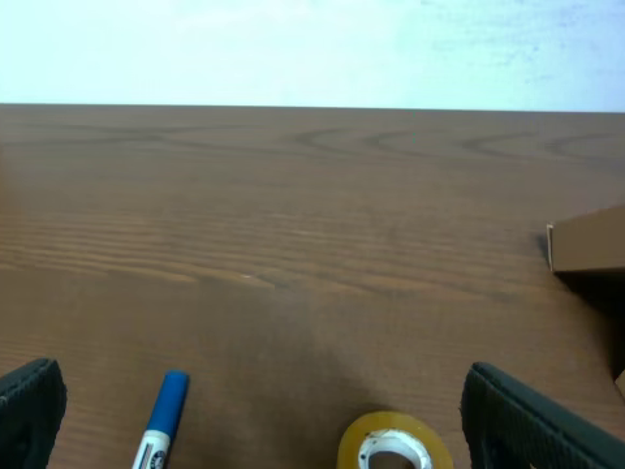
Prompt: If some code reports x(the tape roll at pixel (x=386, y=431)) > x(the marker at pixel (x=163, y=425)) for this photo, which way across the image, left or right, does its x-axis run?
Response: right

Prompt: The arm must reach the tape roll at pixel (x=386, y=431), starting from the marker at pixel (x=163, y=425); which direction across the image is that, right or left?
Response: right

